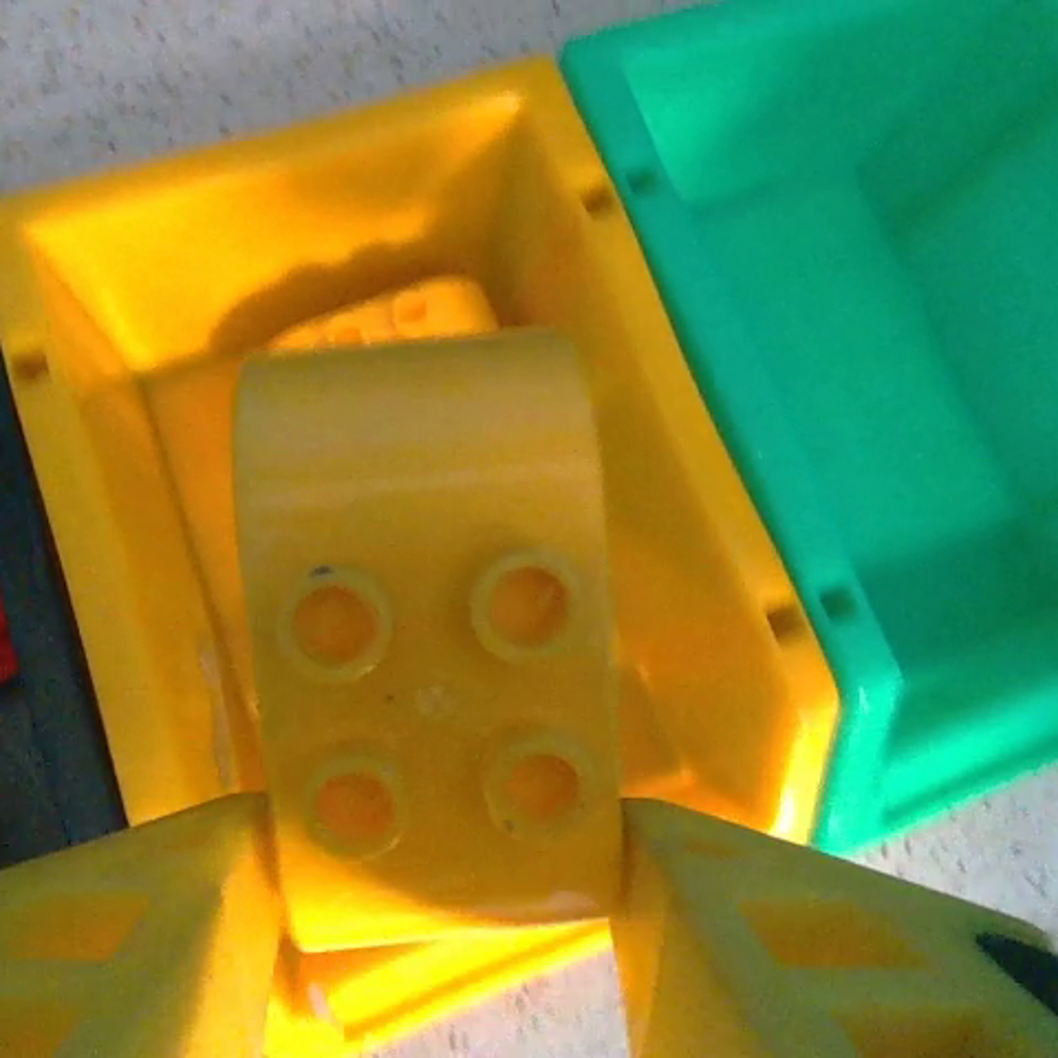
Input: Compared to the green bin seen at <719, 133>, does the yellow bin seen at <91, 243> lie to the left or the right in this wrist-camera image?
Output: Left
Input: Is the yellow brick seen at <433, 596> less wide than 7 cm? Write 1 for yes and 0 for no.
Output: 1
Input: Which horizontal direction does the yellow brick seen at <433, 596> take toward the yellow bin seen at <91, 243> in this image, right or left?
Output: Left
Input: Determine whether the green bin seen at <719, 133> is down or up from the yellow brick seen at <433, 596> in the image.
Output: Up
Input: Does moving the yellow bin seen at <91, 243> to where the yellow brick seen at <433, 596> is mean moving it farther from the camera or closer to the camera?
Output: Closer
